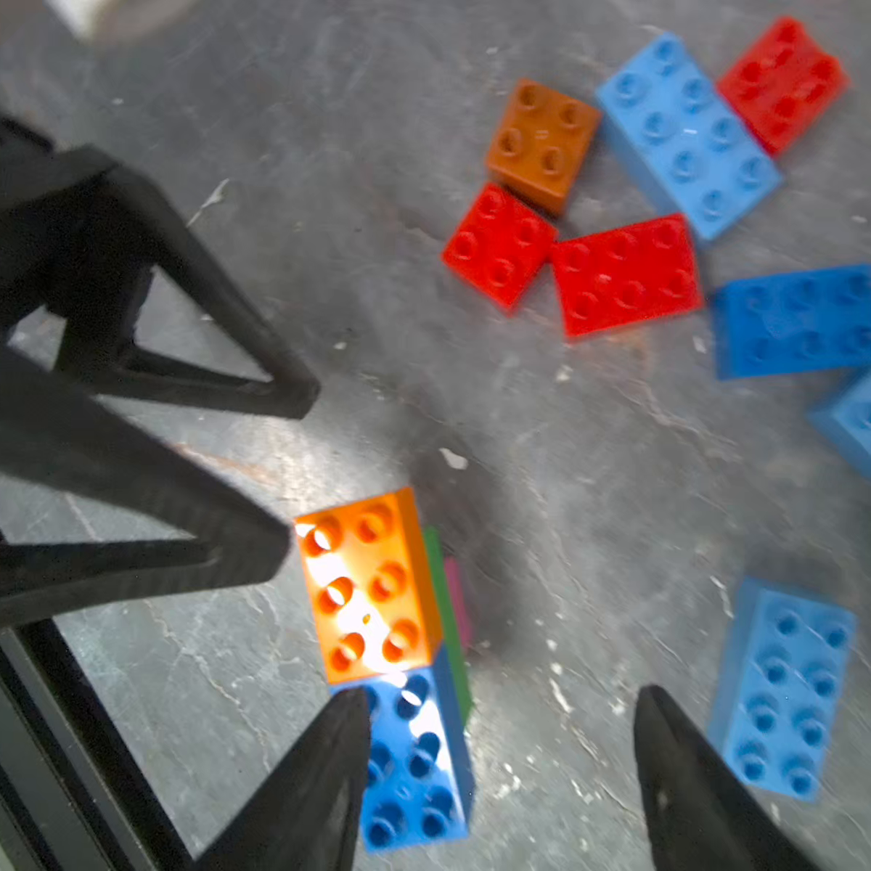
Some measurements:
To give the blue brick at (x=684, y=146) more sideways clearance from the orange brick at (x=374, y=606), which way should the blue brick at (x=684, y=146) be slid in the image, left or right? right
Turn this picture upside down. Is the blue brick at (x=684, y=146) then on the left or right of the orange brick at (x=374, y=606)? left
